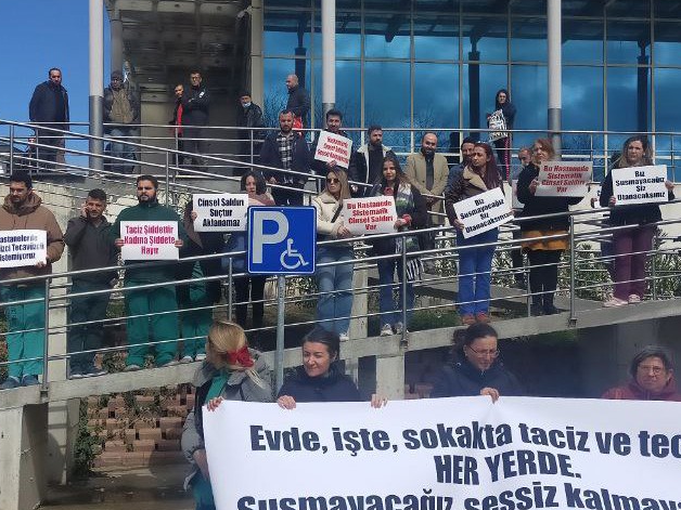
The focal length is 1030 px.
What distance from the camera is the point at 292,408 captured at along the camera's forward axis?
5.44 m

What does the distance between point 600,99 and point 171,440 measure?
45.1ft

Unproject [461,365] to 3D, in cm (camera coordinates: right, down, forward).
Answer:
(69, 64, 593)

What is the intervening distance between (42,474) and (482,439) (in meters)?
6.34

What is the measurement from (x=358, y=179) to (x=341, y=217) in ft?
7.88

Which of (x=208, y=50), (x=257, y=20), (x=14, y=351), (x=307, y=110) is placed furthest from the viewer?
(x=208, y=50)

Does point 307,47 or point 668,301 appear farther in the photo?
point 307,47

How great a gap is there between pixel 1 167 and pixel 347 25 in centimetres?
1013

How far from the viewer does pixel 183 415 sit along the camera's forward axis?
12997 millimetres

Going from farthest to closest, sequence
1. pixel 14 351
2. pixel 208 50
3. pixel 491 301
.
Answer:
pixel 208 50
pixel 491 301
pixel 14 351

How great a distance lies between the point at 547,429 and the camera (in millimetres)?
5642

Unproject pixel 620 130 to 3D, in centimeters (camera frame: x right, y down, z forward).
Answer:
(600, -266, 2236)

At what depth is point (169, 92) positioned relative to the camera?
29770 mm

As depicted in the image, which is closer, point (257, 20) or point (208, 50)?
point (257, 20)

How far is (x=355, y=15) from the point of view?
2195 cm

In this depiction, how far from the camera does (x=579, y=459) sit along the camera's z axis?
5.61m

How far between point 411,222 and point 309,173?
2068 mm

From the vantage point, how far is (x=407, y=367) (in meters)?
14.2

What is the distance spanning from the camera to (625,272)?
11.1 meters

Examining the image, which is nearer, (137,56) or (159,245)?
(159,245)

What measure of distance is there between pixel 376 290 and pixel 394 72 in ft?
38.8

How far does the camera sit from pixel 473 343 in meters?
5.83

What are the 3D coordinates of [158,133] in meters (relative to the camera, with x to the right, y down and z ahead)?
(-4.55, -3.03, 25.98)
